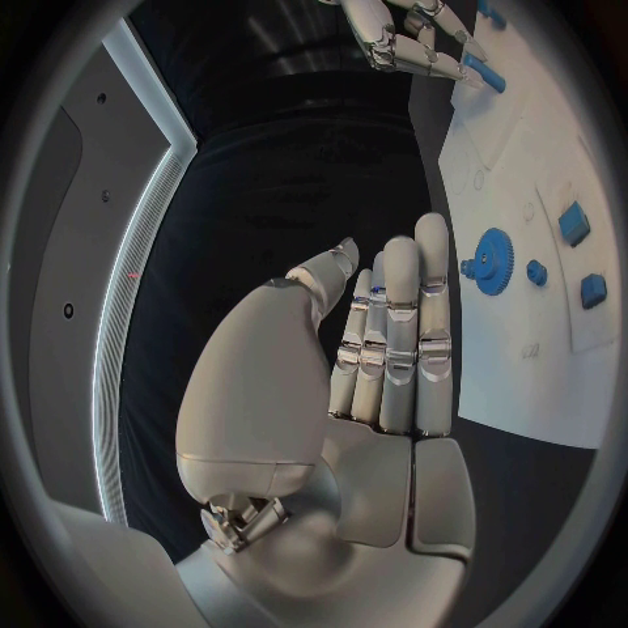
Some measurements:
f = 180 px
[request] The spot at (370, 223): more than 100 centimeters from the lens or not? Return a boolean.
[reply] false
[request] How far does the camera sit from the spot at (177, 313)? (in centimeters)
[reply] 79.5
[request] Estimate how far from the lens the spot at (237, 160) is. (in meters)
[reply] 0.973
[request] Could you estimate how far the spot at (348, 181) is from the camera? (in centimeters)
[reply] 76.9
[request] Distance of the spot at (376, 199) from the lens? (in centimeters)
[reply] 72.3
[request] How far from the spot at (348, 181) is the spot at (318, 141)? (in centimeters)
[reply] 34.7
